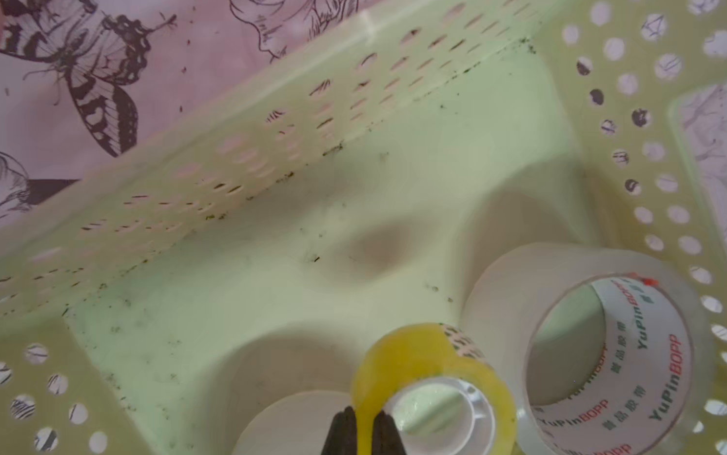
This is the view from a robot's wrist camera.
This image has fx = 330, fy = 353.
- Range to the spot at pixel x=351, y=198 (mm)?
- approx. 163 mm
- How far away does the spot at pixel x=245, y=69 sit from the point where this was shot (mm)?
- approx. 157 mm
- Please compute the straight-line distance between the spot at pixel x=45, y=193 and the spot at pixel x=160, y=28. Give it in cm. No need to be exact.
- approx. 9 cm
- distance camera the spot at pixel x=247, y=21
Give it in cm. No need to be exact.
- approx. 16 cm
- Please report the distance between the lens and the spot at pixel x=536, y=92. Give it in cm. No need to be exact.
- approx. 17 cm
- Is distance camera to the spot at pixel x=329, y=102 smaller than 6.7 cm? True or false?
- false
